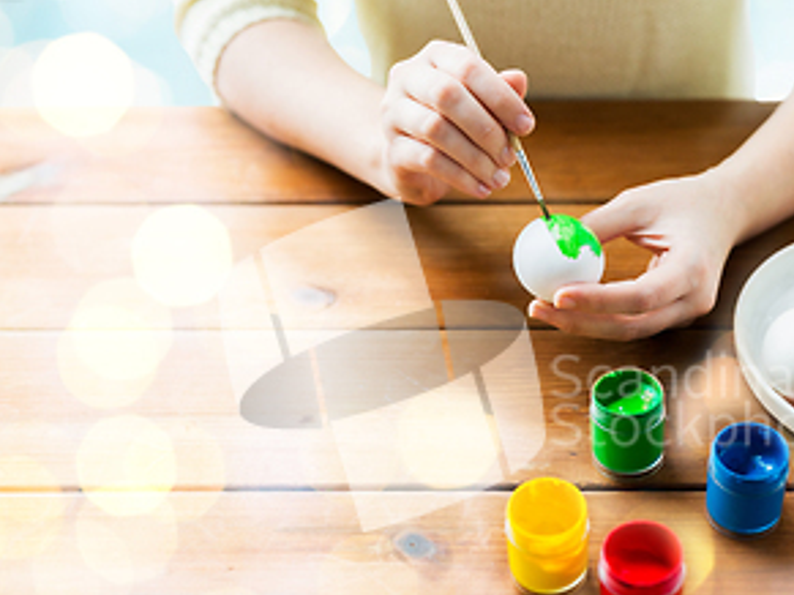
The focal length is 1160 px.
Query: For a 0.8 inches opening, is the paint jar seen at [746, 479] narrow enough?
A. No
B. Yes
Result: A. No
Query: how far apart the paint jar seen at [746, 479] and the paintbrush seen at [476, 50]
A. 22 inches
B. 10 inches
C. 47 inches
Result: B. 10 inches
Query: For the paintbrush seen at [476, 50] and the red paint jar seen at [642, 579], which is farther from the camera?
A. the paintbrush
B. the red paint jar
Result: A. the paintbrush
Query: What's your best estimate of how long the paint jar seen at [746, 479] is?
A. 2 inches
B. 3 inches
Result: A. 2 inches
